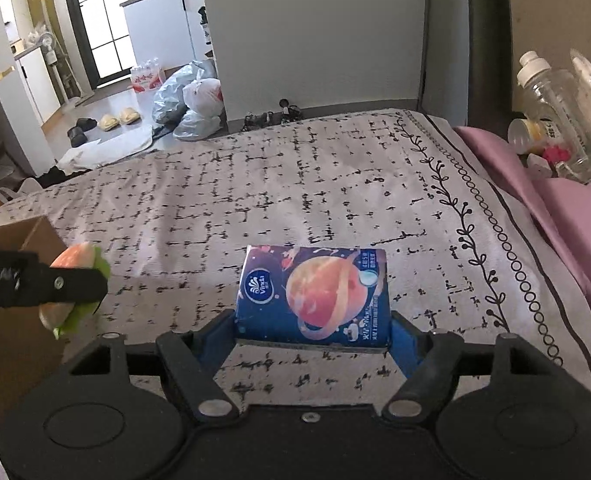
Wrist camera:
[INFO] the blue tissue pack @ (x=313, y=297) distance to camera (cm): 13.0
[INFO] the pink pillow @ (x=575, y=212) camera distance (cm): 26.9
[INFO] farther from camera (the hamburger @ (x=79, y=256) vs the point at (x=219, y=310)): point at (x=219, y=310)
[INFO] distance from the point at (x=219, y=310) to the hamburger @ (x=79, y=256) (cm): 13.9
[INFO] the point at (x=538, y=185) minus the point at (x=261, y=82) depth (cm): -96.2
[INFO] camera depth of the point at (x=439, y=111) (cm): 124.8
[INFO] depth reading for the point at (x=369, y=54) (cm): 122.4
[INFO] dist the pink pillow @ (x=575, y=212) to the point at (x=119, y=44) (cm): 333.0
